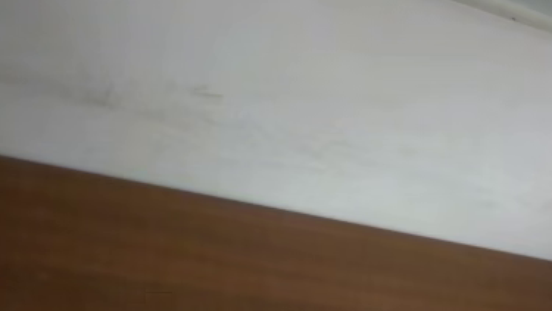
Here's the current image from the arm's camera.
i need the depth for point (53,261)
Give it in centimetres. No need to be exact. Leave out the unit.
55

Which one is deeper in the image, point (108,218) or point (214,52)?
point (108,218)

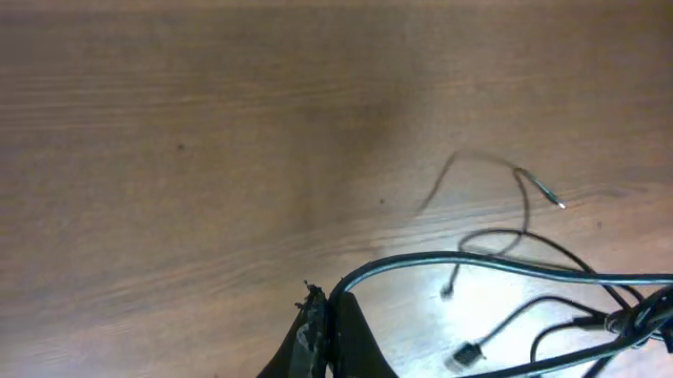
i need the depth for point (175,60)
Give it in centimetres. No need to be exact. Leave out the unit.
32

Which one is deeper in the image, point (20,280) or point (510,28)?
point (510,28)

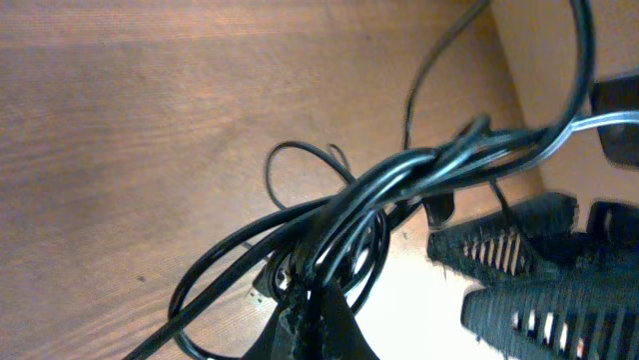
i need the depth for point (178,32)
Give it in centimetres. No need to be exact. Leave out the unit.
34

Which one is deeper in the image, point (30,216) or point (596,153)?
point (596,153)

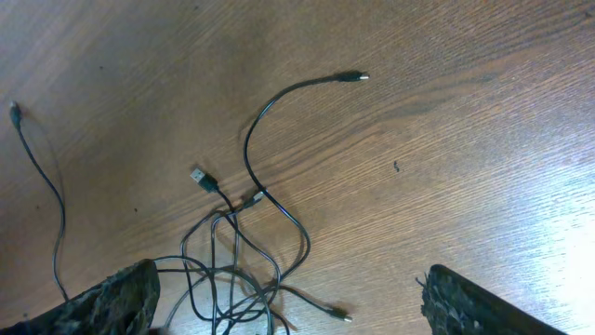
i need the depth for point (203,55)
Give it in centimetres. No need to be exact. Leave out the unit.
33

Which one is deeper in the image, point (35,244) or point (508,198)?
point (35,244)

